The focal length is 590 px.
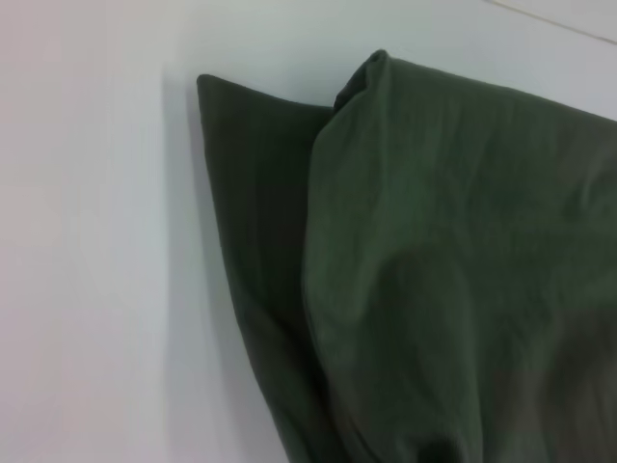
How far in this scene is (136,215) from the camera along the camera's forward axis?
22.4cm

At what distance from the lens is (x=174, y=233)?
0.228 metres

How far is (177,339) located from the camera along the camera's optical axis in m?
0.215

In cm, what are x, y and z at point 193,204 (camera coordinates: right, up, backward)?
(-4.4, 1.2, -23.6)

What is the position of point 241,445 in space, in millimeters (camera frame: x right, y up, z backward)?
(-22, -75, -211)

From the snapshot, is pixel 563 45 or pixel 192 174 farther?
pixel 563 45

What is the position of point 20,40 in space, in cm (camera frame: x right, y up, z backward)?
(-10.9, 7.6, -23.0)

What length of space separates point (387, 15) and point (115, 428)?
0.244 meters

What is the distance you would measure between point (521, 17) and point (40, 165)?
0.961 ft

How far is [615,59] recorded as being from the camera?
38.8cm

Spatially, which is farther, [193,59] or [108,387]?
[193,59]

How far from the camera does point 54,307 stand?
20.2cm

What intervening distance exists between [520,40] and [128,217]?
0.861 ft

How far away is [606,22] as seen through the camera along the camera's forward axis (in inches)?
15.68

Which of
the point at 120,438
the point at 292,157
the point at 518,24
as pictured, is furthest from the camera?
the point at 518,24

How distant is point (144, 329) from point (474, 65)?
236 mm

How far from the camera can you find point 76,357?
0.200 meters

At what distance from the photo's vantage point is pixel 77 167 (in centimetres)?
22.2

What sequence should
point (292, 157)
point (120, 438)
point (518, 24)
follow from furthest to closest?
point (518, 24)
point (292, 157)
point (120, 438)

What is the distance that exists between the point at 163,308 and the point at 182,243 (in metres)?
0.027

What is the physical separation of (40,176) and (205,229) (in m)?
0.062

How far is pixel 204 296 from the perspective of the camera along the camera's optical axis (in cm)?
22.5

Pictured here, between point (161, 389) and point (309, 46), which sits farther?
point (309, 46)
